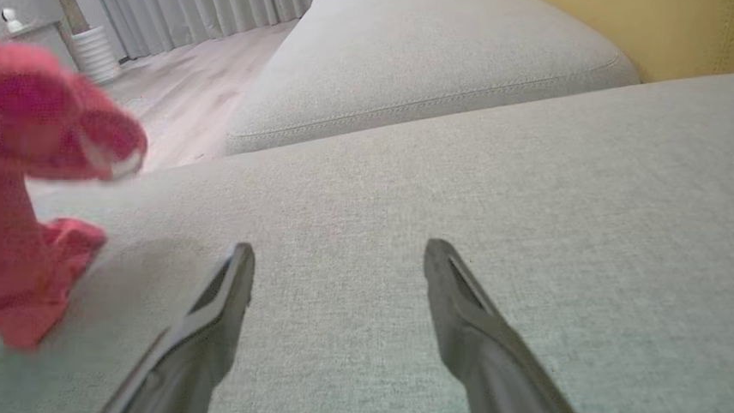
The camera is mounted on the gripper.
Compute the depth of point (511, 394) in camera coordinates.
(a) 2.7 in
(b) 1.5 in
a

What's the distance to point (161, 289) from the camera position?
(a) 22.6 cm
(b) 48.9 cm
a

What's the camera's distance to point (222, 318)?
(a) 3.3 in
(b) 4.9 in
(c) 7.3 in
a

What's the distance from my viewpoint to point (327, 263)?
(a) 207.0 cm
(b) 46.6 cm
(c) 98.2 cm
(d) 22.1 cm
d

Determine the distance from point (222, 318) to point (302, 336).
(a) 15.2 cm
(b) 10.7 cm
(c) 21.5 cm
b

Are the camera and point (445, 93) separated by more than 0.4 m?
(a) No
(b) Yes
b

